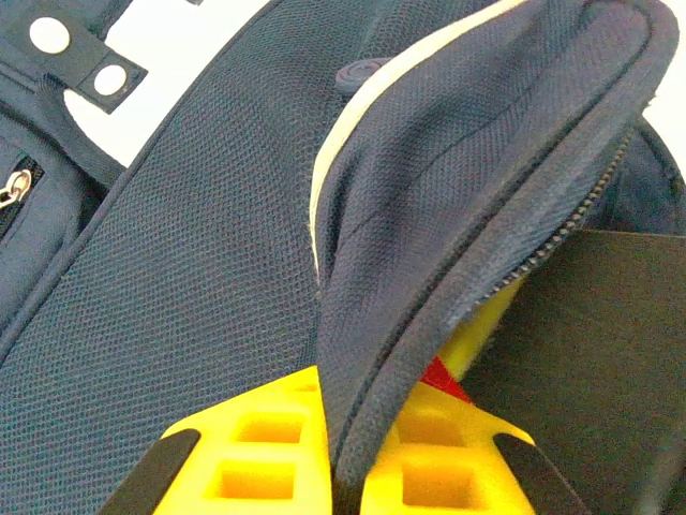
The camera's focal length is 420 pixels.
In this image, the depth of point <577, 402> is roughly 3 inches.
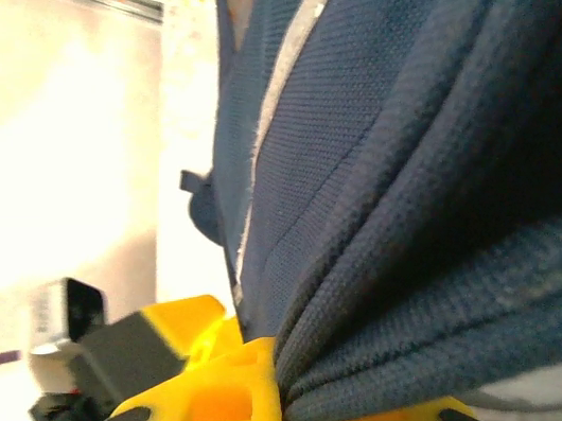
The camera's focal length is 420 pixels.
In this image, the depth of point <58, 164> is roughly 23 inches.
